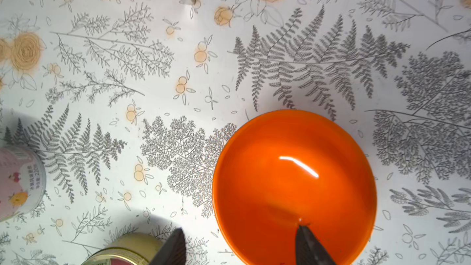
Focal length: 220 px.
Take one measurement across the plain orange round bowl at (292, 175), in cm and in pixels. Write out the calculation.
Real size ≈ 11.0 cm
Edges: (216, 217), (371, 171)
Size in the image = sqrt((371 - 216)^2 + (217 - 171)^2) = 162 px
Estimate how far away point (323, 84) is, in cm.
20.6
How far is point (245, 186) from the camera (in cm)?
18.9
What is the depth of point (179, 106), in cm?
22.7
